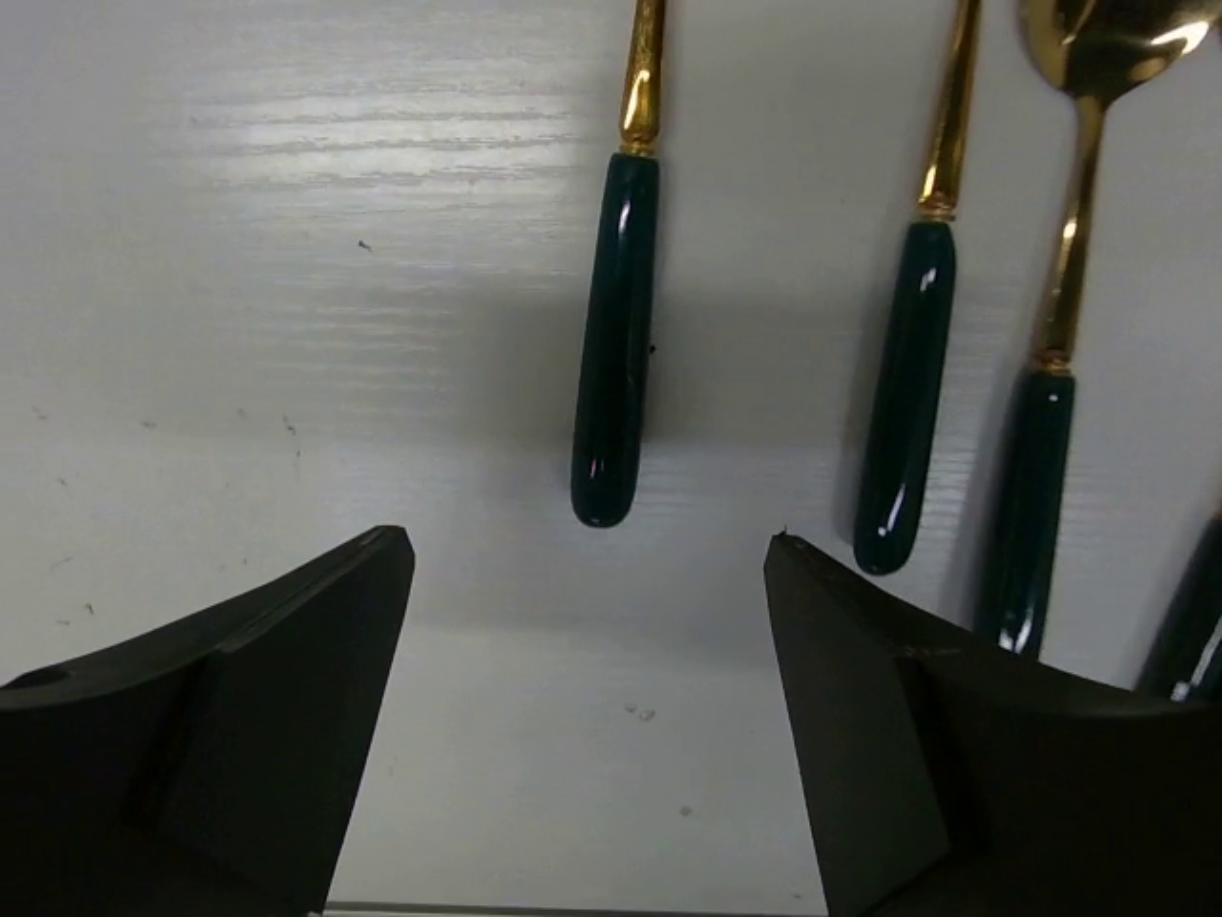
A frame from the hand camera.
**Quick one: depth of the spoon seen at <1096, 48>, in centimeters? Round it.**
14 centimeters from the camera.

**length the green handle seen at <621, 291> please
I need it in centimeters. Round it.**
8 centimeters.

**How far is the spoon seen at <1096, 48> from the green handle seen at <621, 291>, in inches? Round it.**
I'd say 4 inches.

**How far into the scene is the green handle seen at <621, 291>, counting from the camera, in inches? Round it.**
Somewhere near 6 inches.

